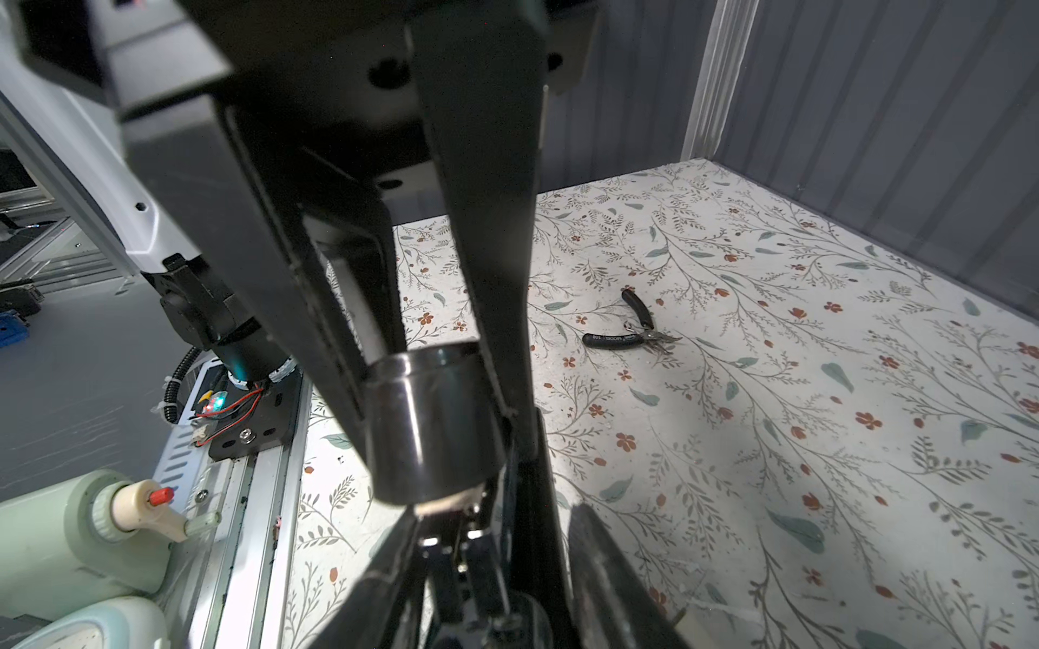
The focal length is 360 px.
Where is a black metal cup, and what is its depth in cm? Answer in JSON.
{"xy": [433, 444], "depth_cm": 6.2}
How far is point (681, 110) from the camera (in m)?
0.697
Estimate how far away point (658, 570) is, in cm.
24.1
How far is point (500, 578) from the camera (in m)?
0.071
